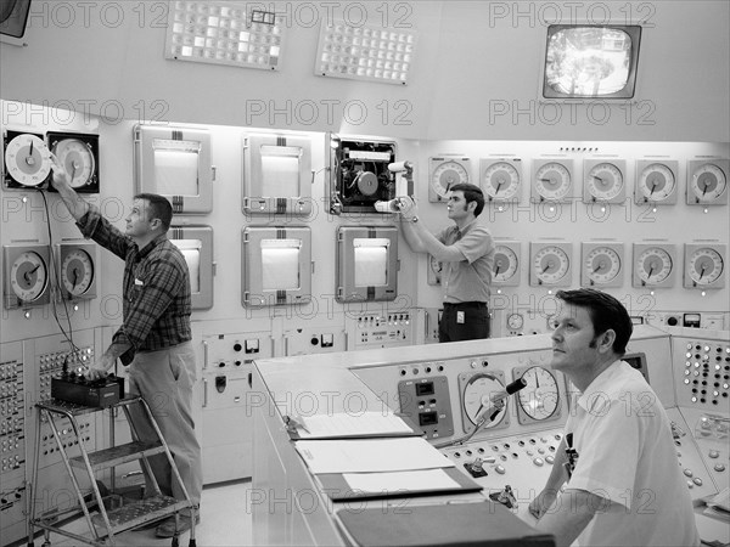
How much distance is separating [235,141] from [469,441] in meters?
2.44

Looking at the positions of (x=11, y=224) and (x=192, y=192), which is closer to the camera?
(x=11, y=224)

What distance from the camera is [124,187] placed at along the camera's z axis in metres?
3.94

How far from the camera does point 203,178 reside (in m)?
4.12

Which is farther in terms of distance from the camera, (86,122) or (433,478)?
(86,122)

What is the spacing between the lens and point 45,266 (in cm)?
356

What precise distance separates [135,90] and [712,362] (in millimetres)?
3163

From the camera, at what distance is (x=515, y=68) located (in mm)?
4547

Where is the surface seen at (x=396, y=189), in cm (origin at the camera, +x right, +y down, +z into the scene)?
(20, -54, 462)

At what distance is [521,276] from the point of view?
488 cm

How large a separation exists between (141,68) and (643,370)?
9.57 feet

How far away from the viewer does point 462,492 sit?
51.3 inches

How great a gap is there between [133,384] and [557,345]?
7.69 feet

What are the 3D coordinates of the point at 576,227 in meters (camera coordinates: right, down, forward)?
(1.43, -0.31, 4.88)

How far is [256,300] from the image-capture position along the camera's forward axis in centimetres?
433

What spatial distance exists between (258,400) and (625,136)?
3327 mm

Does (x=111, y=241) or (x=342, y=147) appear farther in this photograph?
(x=342, y=147)

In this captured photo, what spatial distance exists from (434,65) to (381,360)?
2.53m

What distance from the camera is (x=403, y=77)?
4.46 metres

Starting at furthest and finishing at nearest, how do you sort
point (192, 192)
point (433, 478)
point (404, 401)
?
point (192, 192) > point (404, 401) > point (433, 478)

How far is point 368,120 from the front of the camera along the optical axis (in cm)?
450

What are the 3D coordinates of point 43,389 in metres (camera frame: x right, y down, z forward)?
(-1.60, 0.58, 3.59)

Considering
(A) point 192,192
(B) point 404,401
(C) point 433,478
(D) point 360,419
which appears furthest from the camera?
(A) point 192,192
